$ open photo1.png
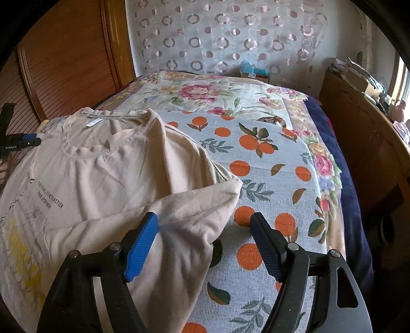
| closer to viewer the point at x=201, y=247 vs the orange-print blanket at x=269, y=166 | The point at x=201, y=247 |
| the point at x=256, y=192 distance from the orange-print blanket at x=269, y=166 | 3.5 centimeters |
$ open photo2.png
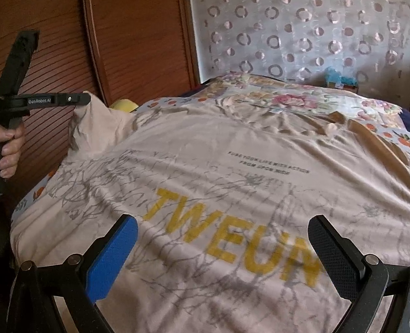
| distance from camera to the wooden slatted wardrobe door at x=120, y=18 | 70.2 centimeters |
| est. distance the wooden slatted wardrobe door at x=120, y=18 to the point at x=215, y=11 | 143.9 centimeters |
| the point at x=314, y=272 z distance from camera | 13.9 centimeters |
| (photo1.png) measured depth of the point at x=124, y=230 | 11.0 centimeters |
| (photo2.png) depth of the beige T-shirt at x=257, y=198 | 21.9 centimeters |
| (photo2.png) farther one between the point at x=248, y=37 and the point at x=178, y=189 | The point at x=248, y=37 |
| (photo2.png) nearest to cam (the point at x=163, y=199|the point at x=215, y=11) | The point at x=163, y=199 |
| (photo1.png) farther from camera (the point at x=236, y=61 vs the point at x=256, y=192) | The point at x=236, y=61 |
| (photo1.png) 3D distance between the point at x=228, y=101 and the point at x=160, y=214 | 70.2 centimeters |
